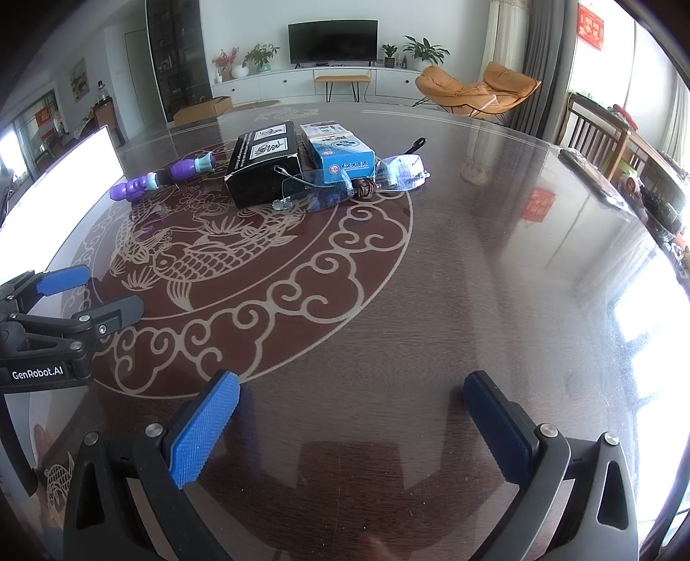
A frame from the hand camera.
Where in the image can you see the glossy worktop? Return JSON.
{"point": [475, 281]}
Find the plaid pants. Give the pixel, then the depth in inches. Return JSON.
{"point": null, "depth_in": null}
